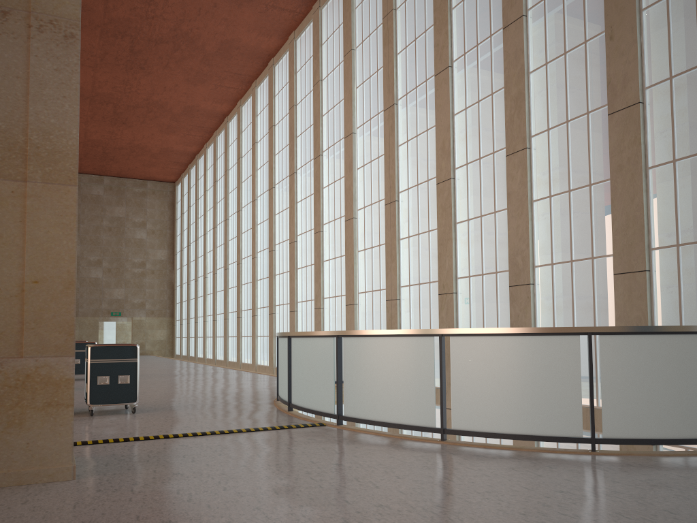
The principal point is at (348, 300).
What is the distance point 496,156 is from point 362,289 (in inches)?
343

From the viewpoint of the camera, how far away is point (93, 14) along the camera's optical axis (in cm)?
2919

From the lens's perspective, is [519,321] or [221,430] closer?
[221,430]

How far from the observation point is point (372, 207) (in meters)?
23.2

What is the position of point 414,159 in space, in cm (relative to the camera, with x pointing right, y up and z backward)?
(226, 481, -2053)

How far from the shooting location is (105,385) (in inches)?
513

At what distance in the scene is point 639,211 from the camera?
12425 millimetres

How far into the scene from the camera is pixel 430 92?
64.8ft

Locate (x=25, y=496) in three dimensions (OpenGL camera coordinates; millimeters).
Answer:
(-3420, -2072, -6377)

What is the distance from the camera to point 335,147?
26.4 meters

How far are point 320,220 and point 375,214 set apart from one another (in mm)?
4934

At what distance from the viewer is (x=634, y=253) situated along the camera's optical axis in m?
12.5

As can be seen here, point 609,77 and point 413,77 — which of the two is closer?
point 609,77

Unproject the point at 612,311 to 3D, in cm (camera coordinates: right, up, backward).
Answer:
(577, -23, -1315)

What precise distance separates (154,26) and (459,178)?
20561 millimetres

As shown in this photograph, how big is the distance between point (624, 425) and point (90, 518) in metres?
6.83

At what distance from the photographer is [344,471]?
7.43 m

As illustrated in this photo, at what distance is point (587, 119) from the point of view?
13.8m

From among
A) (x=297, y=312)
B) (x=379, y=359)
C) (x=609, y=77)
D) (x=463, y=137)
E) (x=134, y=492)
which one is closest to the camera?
(x=134, y=492)

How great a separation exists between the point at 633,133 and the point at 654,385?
257 inches

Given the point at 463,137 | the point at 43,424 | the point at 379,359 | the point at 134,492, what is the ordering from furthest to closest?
the point at 463,137 → the point at 379,359 → the point at 43,424 → the point at 134,492

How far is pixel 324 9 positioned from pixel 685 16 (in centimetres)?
1946

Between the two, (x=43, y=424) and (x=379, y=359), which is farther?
(x=379, y=359)
